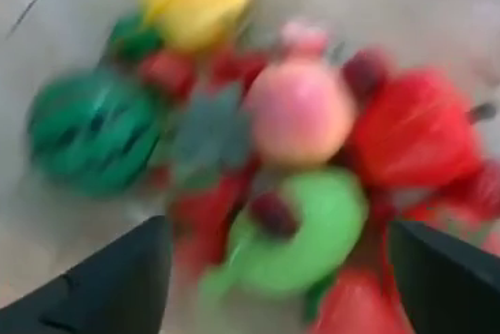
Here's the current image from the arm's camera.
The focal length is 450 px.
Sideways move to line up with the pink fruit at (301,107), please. From here, 0.5 inches to the right.
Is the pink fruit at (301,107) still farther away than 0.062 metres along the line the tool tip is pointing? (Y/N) Y
